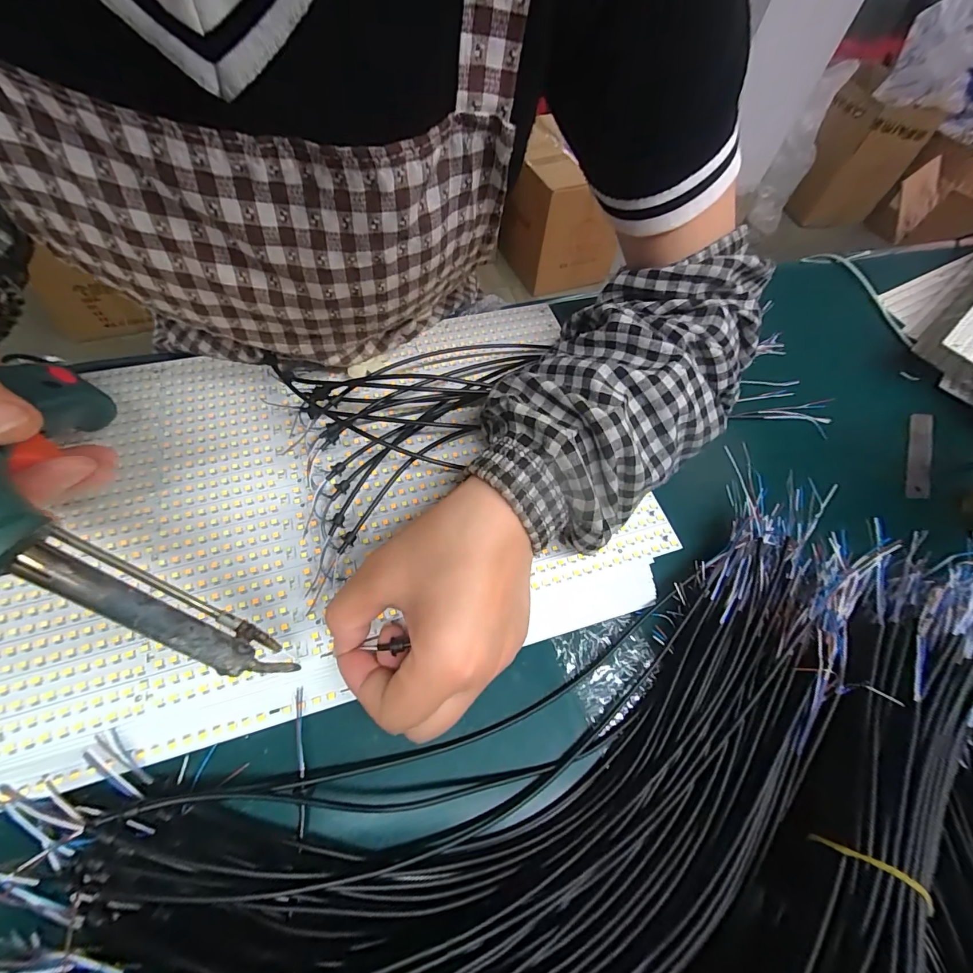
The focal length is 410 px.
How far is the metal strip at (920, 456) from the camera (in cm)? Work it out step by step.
Edges: (921, 413), (917, 499)
True size ≈ 7.1 cm
Size in pixels = √((921 - 917)² + (499 - 413)²) = 86 px
Depth = focal length · true size / size in pixels = 410 · 7.1 / 86 = 33.8 cm
